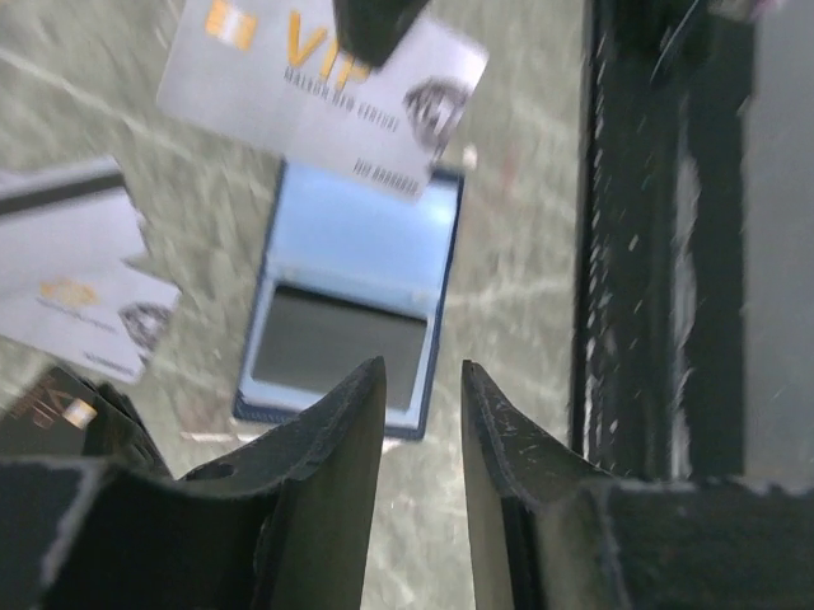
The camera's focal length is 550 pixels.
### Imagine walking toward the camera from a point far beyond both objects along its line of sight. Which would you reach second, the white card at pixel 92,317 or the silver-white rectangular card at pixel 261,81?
The silver-white rectangular card.

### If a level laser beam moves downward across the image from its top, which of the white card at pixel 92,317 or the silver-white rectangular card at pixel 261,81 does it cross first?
The silver-white rectangular card.

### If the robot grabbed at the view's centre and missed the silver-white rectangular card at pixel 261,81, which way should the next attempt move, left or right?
Left.

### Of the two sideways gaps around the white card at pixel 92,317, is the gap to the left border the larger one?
No.

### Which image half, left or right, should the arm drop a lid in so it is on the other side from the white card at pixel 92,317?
Right.

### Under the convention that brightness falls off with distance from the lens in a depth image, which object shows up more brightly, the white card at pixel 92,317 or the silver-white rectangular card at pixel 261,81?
The silver-white rectangular card.

